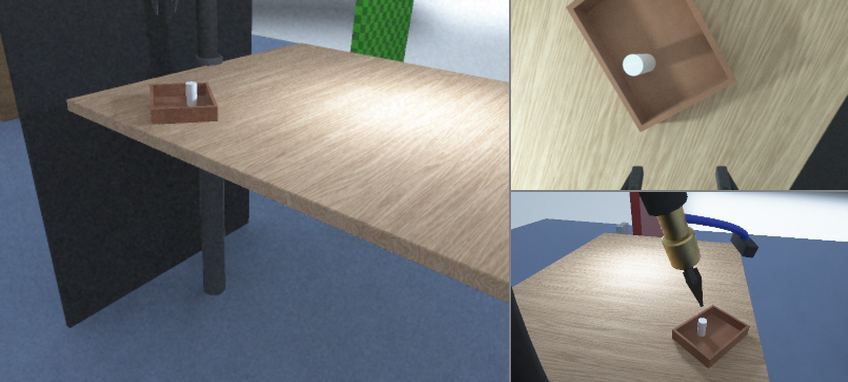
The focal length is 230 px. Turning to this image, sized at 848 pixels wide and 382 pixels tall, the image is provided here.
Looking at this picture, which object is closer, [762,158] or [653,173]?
[762,158]

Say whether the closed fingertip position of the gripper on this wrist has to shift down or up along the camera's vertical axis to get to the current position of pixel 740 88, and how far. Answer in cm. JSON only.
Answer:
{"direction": "up", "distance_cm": 5.2}

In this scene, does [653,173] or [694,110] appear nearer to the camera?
[694,110]

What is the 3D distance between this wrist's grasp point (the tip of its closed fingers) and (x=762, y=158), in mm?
230

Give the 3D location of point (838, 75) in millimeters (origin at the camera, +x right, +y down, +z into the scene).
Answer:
(198, -25, 284)

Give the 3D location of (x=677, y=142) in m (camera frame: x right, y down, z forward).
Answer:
(-0.004, 0.071, 0.341)

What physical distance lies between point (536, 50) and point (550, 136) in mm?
141

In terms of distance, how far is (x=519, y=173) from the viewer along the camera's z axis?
1.333ft

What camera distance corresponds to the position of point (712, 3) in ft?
0.970

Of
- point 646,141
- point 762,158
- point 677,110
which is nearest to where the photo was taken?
point 677,110

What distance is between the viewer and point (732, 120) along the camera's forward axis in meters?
0.319

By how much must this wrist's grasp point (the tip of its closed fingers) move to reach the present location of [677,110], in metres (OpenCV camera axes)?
(-0.003, -0.022, 0.166)

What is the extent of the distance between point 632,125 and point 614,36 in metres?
0.133

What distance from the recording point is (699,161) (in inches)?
13.37

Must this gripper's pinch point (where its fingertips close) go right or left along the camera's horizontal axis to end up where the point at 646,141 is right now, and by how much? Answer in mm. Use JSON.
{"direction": "left", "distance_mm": 50}

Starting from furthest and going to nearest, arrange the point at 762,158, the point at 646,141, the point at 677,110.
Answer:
the point at 646,141, the point at 762,158, the point at 677,110

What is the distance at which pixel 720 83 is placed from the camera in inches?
10.98

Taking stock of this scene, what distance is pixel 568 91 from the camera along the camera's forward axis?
0.358 metres

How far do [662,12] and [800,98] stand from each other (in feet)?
0.704

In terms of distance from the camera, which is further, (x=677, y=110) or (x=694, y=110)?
(x=694, y=110)

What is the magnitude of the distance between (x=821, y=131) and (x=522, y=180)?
1.607 ft

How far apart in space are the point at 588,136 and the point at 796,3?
350 millimetres

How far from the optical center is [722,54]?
272 millimetres

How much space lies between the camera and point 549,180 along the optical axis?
397mm

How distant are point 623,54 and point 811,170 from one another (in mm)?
726

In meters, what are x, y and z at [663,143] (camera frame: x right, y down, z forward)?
(-0.025, 0.073, 0.345)

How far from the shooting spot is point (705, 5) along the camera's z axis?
29.8cm
